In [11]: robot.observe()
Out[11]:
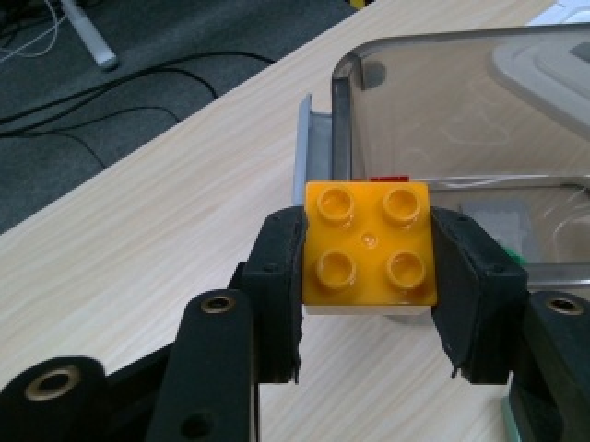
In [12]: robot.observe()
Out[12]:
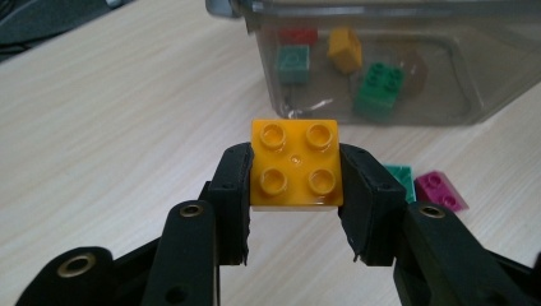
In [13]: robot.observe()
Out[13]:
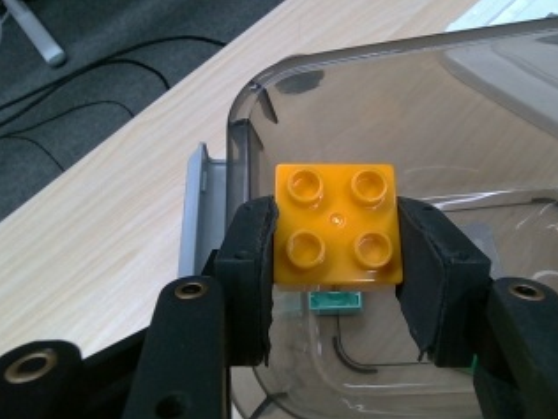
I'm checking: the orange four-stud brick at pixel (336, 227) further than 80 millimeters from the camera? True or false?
true
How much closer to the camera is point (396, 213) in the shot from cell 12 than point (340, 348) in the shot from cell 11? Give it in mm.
205 millimeters
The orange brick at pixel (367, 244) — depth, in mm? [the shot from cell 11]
104 millimeters
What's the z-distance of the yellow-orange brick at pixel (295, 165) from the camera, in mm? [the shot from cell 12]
102 millimeters
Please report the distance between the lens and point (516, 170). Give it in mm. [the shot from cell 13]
271 millimeters
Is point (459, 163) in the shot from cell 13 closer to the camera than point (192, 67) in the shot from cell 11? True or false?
true
